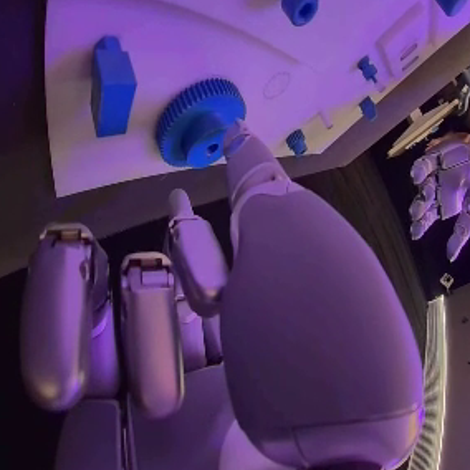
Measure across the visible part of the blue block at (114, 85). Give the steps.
Physical size ≈ 3.1 cm
Endpoints: (114, 37), (114, 134)
Size in pixels = 134 - 37 = 97 px
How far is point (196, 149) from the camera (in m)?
0.126
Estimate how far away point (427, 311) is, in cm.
206.1
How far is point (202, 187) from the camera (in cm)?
25.9
